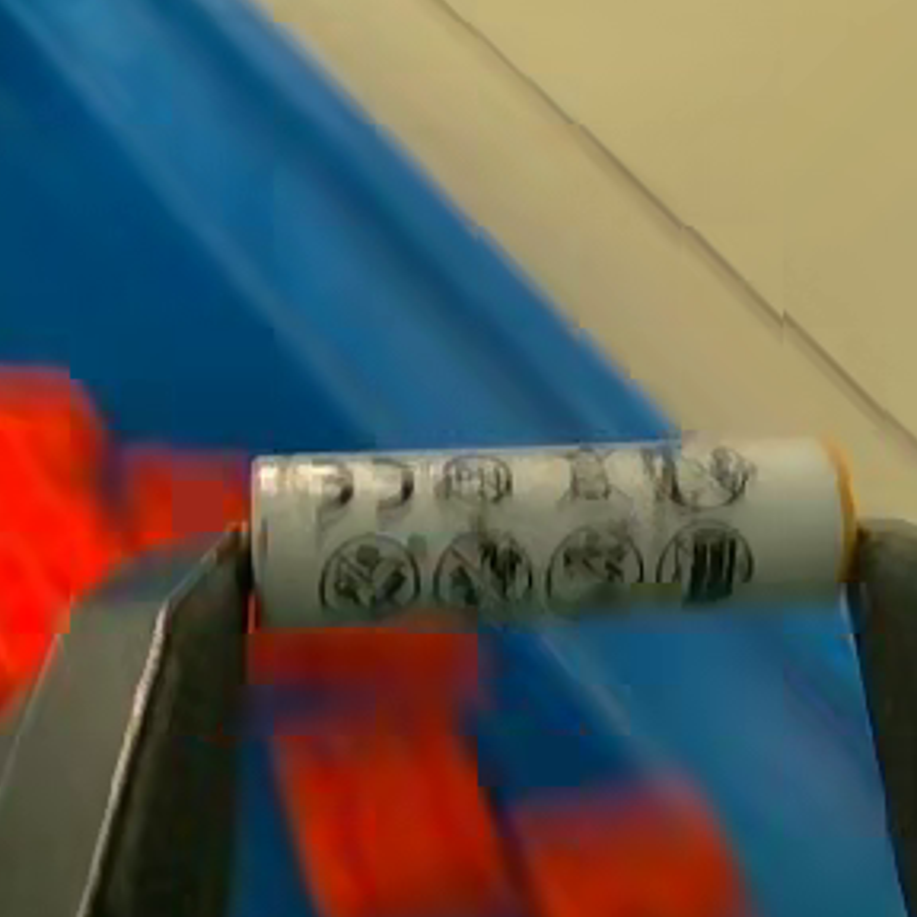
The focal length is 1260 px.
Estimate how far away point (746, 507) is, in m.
0.10
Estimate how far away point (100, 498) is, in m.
0.21
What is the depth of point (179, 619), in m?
0.08
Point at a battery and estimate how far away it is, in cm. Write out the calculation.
Pixel: (552, 533)
Opposite edges: (249, 544), (850, 519)
Size in the image = sqrt((850 - 249)^2 + (544 - 519)^2) = 602 px
Actual size: about 4.7 cm
Depth = focal length * actual size / size in the image = 1260 * 4.7 / 602 = 9.8 cm
